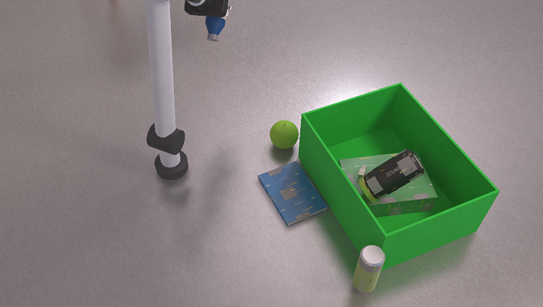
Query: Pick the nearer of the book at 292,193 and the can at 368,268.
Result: can
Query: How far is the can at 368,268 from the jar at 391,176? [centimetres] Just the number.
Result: 23
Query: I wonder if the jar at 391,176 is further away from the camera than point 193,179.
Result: No.
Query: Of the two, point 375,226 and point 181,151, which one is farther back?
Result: point 181,151
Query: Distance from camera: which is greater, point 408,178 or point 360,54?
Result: point 360,54
